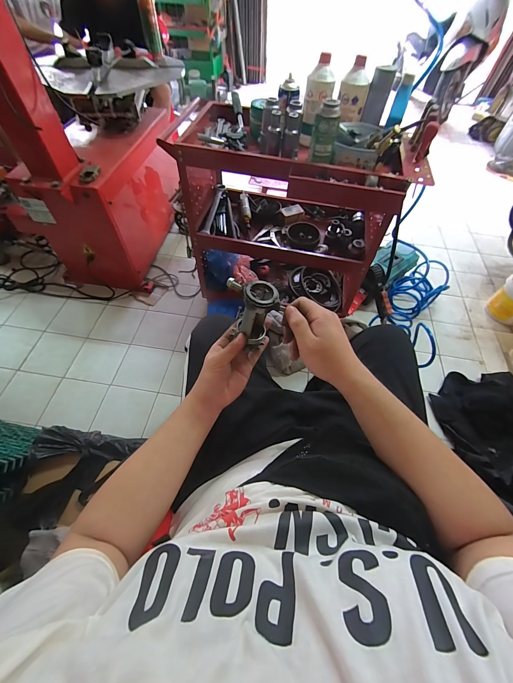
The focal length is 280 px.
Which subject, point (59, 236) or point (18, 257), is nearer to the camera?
point (59, 236)

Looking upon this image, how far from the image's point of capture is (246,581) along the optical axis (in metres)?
0.238

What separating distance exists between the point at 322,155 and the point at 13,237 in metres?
1.701

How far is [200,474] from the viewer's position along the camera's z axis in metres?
0.471

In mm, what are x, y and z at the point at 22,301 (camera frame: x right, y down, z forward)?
(-1184, -202, 1418)

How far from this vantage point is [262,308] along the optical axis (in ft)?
1.271

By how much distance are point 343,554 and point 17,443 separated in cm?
95.1

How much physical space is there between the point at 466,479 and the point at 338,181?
75.5 centimetres

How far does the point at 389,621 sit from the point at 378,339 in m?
0.503

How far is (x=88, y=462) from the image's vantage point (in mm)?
716

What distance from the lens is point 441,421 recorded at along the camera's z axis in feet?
3.749

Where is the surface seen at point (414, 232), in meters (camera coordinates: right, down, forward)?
(1.100, -0.760, 1.948)

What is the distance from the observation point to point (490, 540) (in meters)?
0.309

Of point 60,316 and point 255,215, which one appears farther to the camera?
point 60,316

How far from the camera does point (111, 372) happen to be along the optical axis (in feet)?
3.900

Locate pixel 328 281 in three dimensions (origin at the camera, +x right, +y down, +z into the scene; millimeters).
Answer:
(361, -302, 1403)

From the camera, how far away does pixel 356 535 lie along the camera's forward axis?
0.933ft

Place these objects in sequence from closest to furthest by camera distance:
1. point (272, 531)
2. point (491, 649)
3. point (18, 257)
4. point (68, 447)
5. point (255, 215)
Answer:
point (491, 649), point (272, 531), point (68, 447), point (255, 215), point (18, 257)

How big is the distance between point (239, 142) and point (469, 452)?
1.361 meters

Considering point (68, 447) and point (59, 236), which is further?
point (59, 236)

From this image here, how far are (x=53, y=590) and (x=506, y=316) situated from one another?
1924mm

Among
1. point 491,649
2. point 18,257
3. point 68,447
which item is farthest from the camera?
point 18,257

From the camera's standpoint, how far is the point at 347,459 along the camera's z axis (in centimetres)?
35.0
